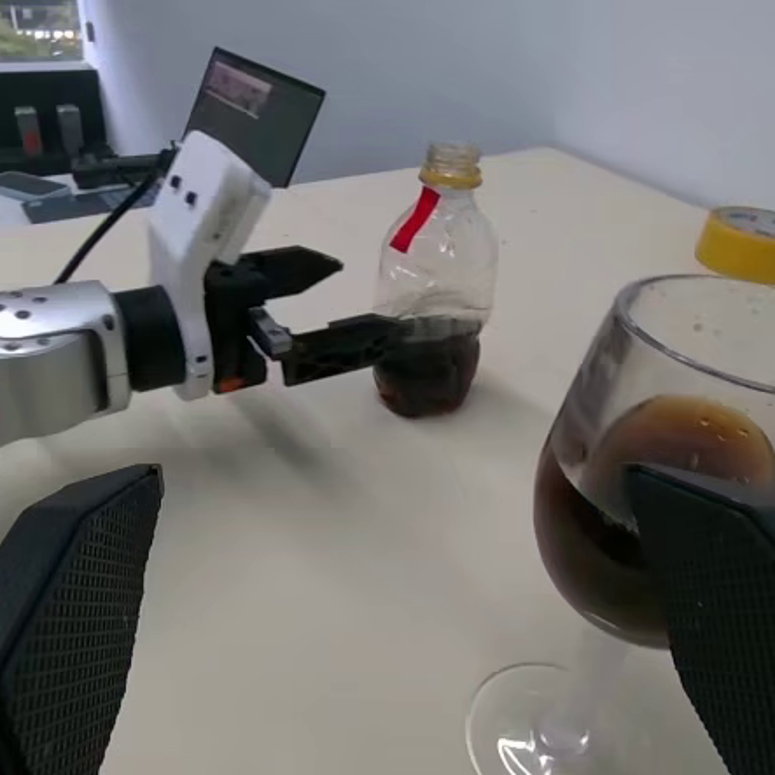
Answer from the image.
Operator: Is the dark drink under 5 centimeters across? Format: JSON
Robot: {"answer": false}
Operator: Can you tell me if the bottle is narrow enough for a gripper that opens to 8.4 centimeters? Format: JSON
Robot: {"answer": true}
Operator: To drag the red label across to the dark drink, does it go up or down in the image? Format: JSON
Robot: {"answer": "down"}
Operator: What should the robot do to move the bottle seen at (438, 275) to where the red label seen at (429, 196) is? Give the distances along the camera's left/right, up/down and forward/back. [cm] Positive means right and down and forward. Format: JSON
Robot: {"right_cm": -0.7, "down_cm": -3.7, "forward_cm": -1.4}
